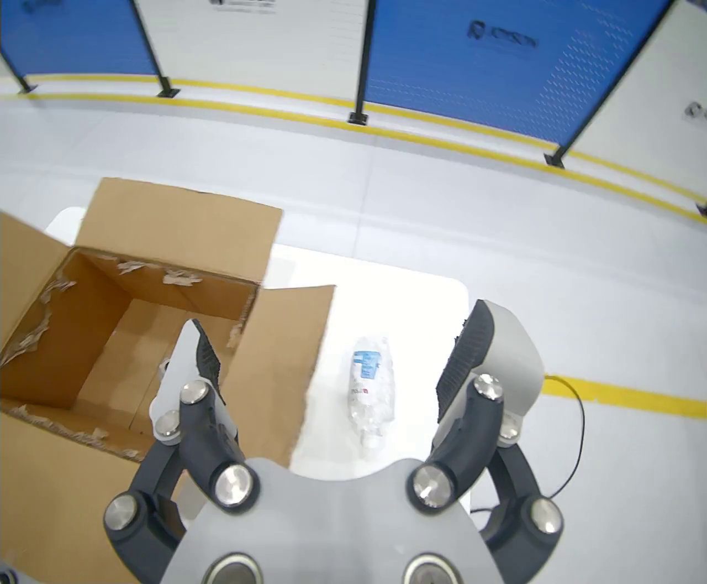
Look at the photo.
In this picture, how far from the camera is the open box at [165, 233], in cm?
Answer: It's roughly 38.3 centimeters from the lens.
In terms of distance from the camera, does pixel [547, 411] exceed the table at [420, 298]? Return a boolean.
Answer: True
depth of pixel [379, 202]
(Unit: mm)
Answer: 1558 millimeters from the camera.
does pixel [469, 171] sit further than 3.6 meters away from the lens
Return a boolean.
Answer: False
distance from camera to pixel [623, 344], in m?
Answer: 1.209 meters, roughly.
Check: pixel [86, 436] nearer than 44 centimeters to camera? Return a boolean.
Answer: True
